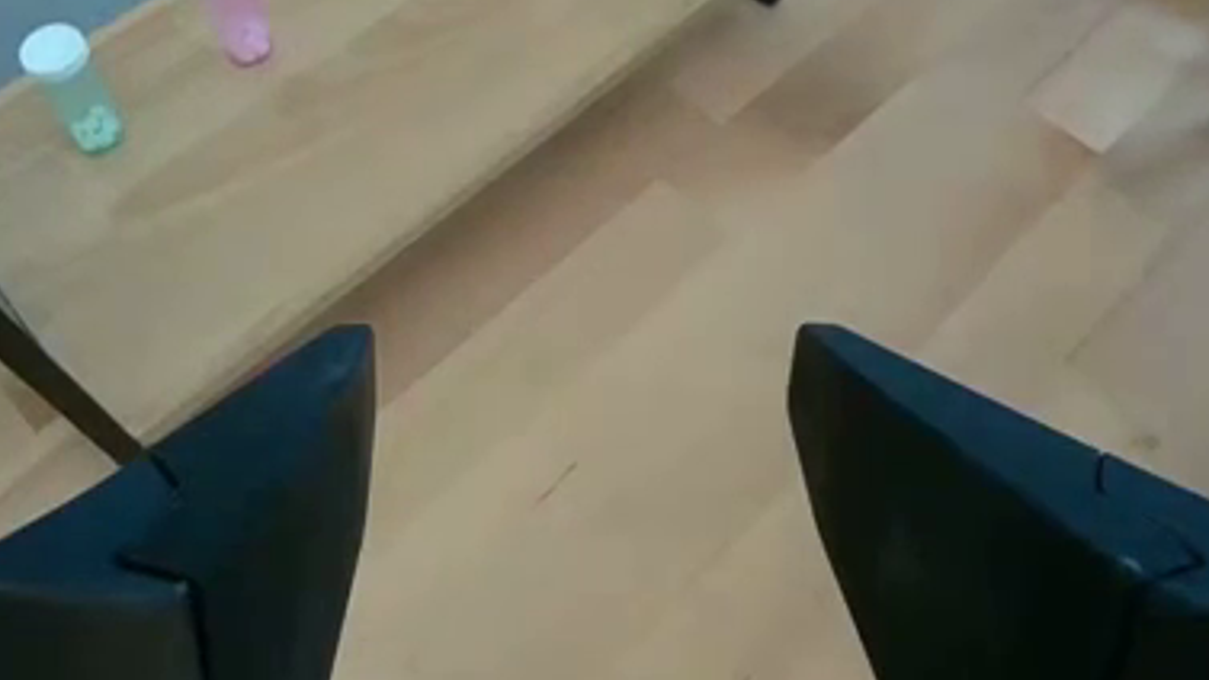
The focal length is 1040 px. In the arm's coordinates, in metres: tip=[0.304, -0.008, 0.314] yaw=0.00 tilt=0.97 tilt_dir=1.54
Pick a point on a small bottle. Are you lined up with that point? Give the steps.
Small bottle: pixel (49, 49)
Going straight down, the gripper lands: below the image
Error right in the image ≈ -0.183 m
Error up in the image ≈ 0.253 m
Image right, in the arm's axes = (cos(yaw), sin(yaw)) = (cos(0.00), sin(0.00)) = (1.000, 0.000)
Image up, in the arm's axes = (-sin(yaw), cos(yaw)) = (0.000, 1.000)
Move = error right · image right + error up · image up = -0.183 · (1.000, 0.000) + 0.253 · (0.000, 1.000) = (-0.183, 0.253) m
Goal = tip + move = (0.304, -0.008) + (-0.183, 0.253) = (0.121, 0.245) m
Length of the move = √((-0.183)² + 0.253²) = 0.312 m
Lined up (within 0.02 m)? 0.312 ≥ 0.02, so no
